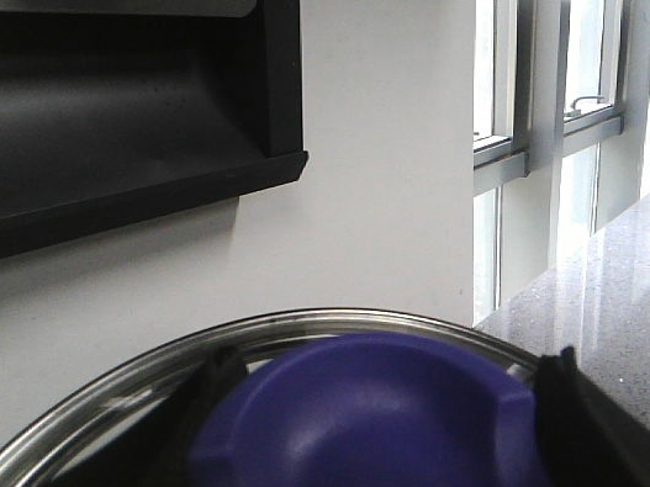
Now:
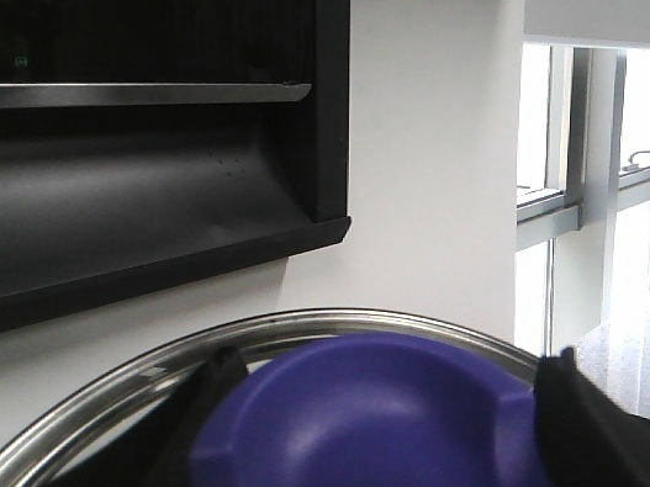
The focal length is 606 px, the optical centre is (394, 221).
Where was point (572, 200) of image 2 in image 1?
[519, 146]
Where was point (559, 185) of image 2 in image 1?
[506, 132]
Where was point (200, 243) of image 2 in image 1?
[139, 179]
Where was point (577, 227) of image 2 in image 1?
[524, 174]
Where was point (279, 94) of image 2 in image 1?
[221, 6]
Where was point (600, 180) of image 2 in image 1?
[545, 126]
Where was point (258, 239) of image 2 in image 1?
[206, 175]
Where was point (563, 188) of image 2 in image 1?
[510, 134]
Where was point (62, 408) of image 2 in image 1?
moved
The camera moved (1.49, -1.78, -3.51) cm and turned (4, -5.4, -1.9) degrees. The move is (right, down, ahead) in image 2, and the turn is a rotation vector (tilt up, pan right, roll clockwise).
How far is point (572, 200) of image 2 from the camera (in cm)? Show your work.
In image 1: (519, 146)
Lens distortion: small
With the camera's turn undone = (519, 146) rotated by (-4, 5.4, 1.9) degrees = (581, 193)
Shift in x = 581 - 572 = 9 px, too small to triangulate
Depth ≈ 167.7 cm
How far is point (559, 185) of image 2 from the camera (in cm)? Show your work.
In image 1: (506, 132)
Lens distortion: small
With the camera's turn undone = (506, 132) rotated by (-4, 5.4, 1.9) degrees = (567, 178)
Shift in x = 567 - 559 = 8 px, too small to triangulate
Depth ≈ 165.8 cm
